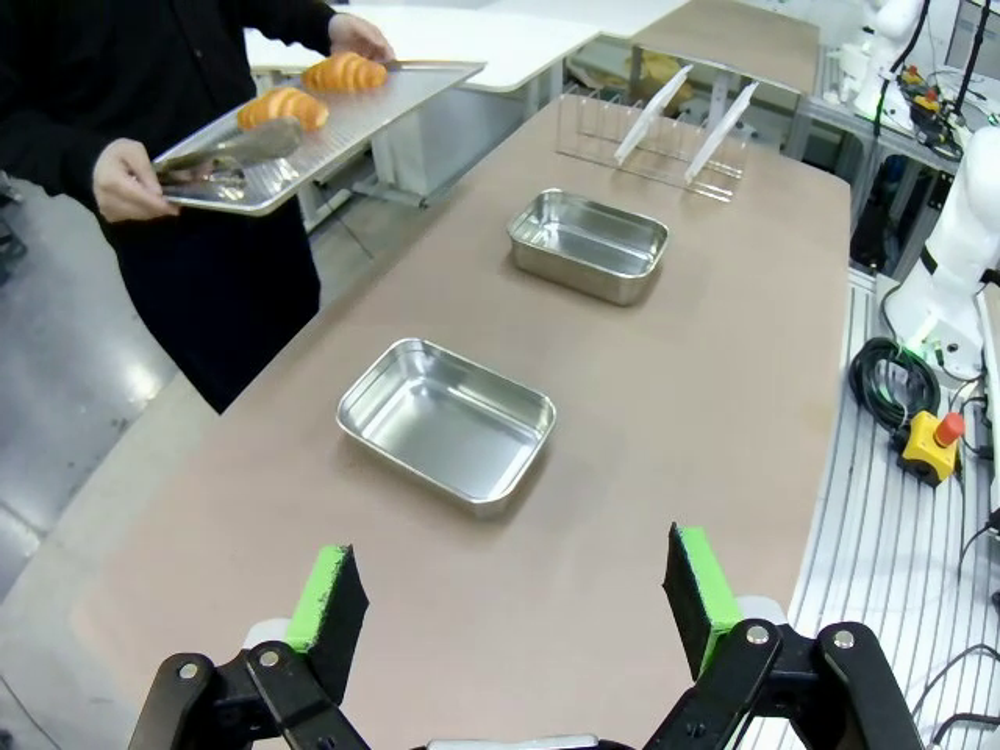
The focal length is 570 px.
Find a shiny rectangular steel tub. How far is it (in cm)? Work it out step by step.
Position in the image: (449, 421)
Opposite edges: (369, 369), (528, 466)
Span in the image = sqrt((528 - 369)**2 + (466 - 369)**2) = 186 px
Physical span ~ 18.0 cm
Distance from the camera = focal length * physical span / span in the image = 570 * 18.0 / 186 = 55.2 cm
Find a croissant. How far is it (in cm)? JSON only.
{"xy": [283, 102], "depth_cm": 55.6}
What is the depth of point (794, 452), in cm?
53.1
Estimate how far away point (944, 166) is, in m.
1.315
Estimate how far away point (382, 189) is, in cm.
242.9
